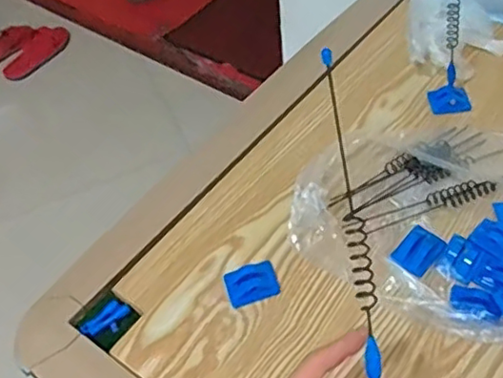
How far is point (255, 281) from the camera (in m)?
0.53
